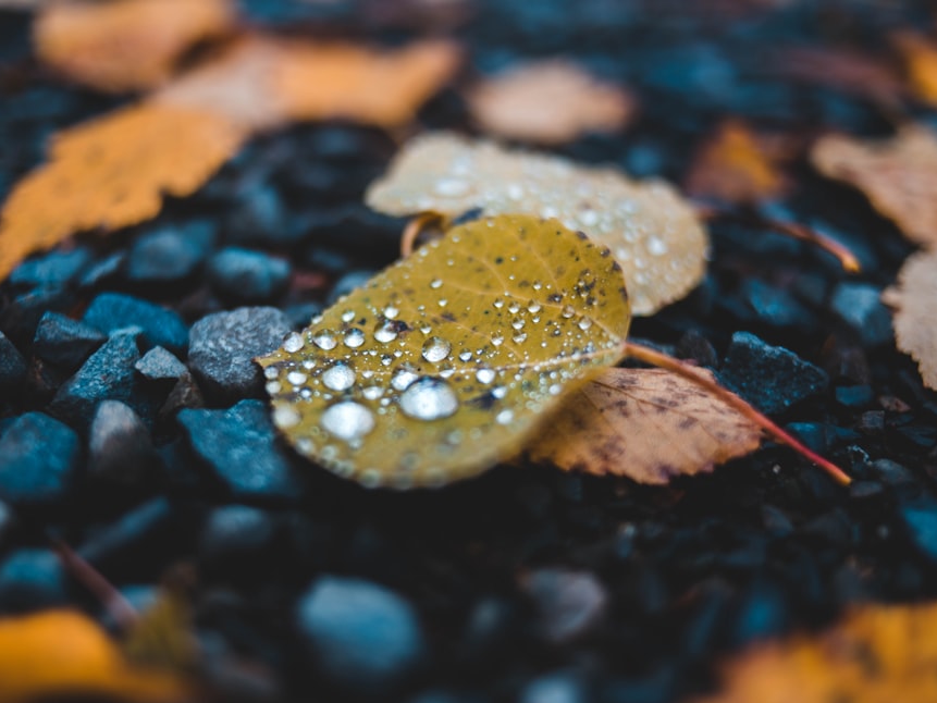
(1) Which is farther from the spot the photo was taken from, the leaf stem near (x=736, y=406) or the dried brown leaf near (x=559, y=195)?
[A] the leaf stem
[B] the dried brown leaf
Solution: B
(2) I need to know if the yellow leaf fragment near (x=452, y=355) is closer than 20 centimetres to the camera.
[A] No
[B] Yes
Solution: B
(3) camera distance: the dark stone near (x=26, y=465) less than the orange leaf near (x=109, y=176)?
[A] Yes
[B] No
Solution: A
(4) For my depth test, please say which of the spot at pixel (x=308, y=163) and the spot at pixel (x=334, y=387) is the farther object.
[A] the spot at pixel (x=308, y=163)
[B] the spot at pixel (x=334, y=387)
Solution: A
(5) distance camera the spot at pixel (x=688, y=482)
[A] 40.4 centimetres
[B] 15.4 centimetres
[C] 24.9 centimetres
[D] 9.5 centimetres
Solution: D
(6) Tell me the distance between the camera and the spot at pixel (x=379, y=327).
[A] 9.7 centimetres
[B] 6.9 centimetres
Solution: A
